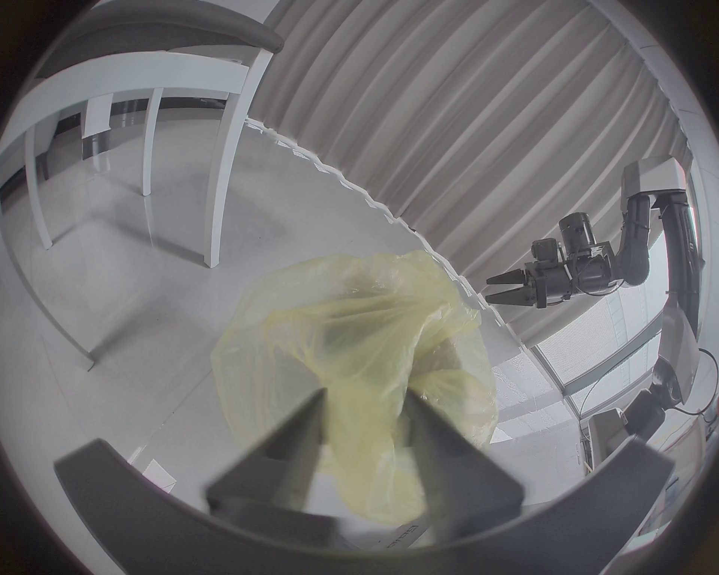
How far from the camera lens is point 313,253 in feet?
2.002

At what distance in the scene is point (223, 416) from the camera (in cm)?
24.0

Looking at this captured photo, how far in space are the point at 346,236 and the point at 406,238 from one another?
0.525 metres

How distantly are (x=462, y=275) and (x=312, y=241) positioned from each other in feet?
3.609

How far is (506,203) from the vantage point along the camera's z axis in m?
0.964

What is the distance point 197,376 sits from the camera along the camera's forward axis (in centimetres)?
25.2

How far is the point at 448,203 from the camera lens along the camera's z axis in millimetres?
1132

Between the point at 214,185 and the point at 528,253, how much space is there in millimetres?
1518

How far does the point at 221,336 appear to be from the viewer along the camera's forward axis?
317 millimetres

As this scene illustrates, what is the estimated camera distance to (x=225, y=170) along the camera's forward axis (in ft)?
0.815

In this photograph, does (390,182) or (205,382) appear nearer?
(205,382)

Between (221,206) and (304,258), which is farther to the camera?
(304,258)

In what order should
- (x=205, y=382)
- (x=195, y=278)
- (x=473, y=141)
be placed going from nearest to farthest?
1. (x=205, y=382)
2. (x=195, y=278)
3. (x=473, y=141)

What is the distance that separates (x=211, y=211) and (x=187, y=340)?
0.781ft

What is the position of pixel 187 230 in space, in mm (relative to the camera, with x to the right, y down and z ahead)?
(-443, -147, 390)

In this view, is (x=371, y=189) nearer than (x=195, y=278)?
No

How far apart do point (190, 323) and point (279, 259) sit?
286mm

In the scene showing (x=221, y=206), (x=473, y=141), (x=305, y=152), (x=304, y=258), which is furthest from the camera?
(x=305, y=152)

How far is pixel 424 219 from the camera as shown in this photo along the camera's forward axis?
1238 mm

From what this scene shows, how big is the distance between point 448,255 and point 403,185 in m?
0.578

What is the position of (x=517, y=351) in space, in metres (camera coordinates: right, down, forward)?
(1.275, 0.514, 1.252)

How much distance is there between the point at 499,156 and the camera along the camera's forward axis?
86.0 centimetres

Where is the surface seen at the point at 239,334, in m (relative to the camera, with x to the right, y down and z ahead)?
(-0.219, 0.085, 0.316)
